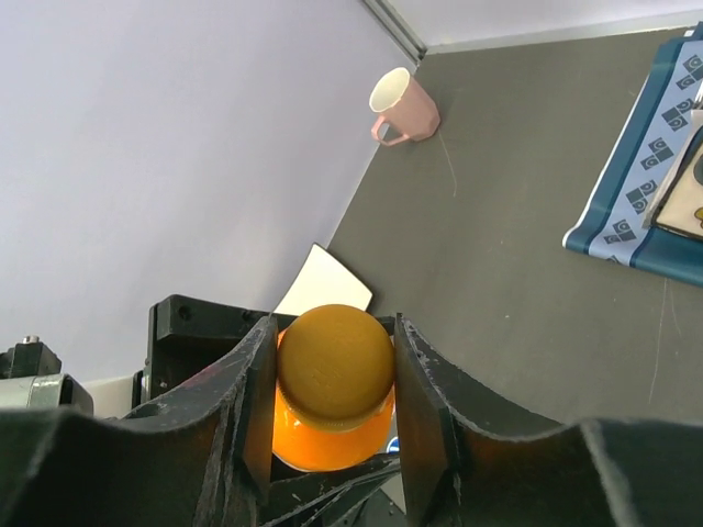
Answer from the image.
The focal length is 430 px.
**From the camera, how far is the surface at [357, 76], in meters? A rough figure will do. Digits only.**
0.85

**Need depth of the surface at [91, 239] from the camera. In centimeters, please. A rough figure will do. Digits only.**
66

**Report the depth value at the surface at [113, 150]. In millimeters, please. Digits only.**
644

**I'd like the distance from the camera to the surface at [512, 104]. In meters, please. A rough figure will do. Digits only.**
0.67

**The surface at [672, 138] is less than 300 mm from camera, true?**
No.

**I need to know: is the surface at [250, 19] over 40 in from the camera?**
No.

